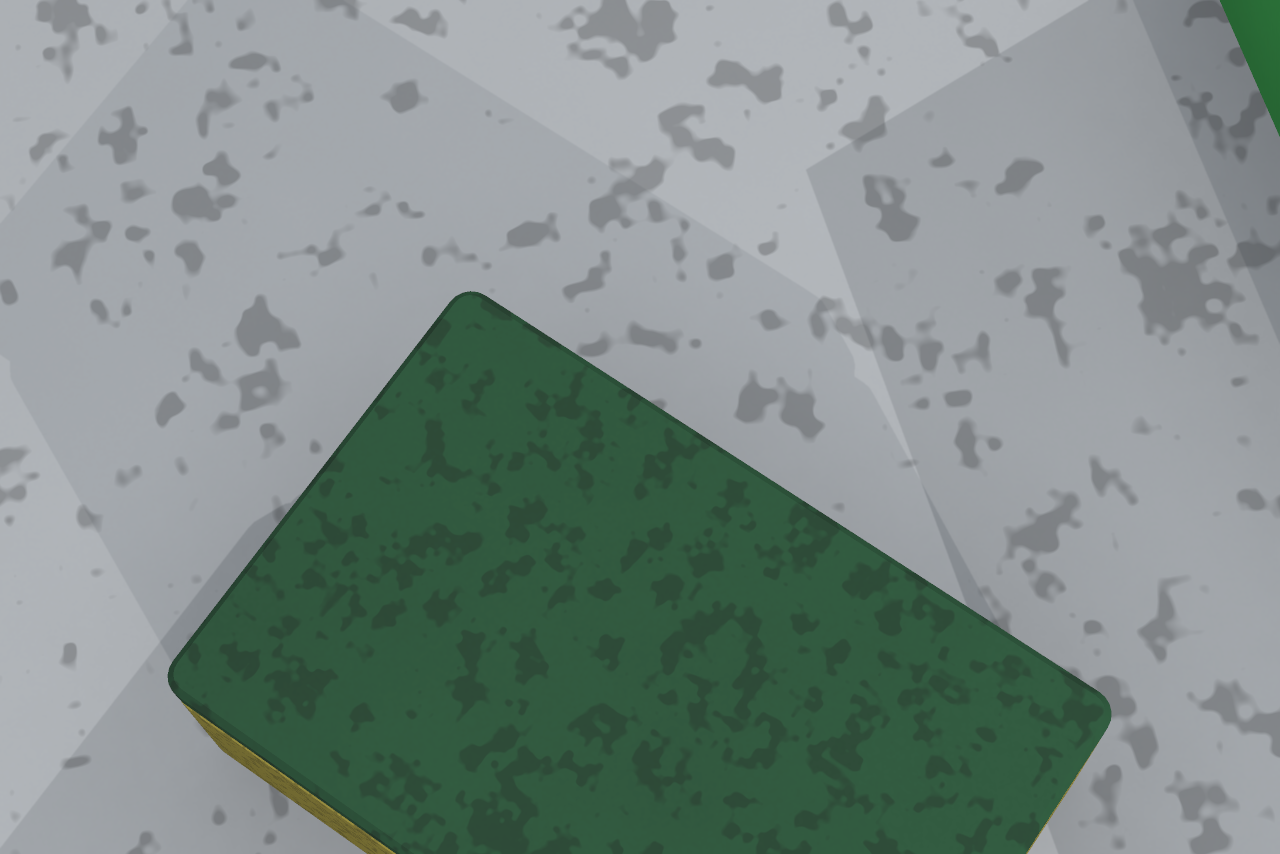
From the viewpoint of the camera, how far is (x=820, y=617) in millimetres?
355

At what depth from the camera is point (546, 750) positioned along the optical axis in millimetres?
350

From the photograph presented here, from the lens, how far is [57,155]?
16.72 inches

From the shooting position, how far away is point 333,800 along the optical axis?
1.146 ft

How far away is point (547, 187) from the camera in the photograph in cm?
42.0

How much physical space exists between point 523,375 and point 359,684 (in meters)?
0.050

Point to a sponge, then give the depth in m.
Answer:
[610,641], 0.355 m

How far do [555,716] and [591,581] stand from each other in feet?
0.064

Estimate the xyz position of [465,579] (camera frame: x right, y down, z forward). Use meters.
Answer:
(-0.024, 0.021, 0.359)

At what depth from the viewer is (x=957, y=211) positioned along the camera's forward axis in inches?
16.40

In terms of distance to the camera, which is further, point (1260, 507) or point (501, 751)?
point (1260, 507)

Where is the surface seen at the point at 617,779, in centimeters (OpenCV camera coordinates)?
(-0.3, 4.7, 34.9)

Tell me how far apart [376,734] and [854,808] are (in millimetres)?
65

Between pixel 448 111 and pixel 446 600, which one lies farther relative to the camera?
pixel 448 111

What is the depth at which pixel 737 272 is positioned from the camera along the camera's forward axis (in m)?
0.414

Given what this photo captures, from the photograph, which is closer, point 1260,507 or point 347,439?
point 347,439

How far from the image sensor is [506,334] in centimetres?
37.1
